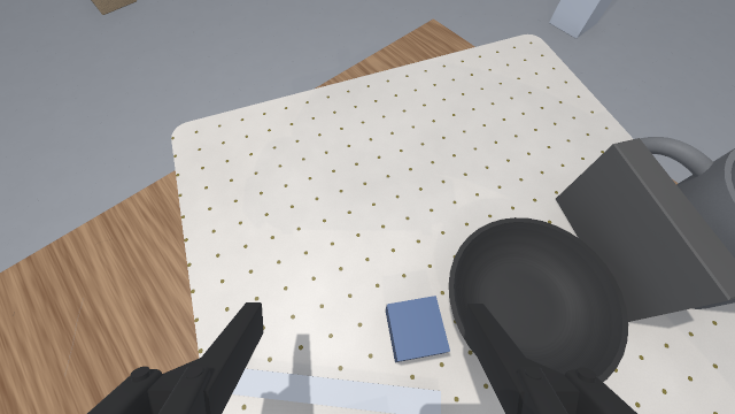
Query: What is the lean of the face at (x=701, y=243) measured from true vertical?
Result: around 90 deg
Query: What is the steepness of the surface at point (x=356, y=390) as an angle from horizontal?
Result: around 0 deg
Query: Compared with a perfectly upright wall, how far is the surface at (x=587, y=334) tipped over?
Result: around 47 deg
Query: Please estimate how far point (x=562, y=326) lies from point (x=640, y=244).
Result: around 6 centimeters
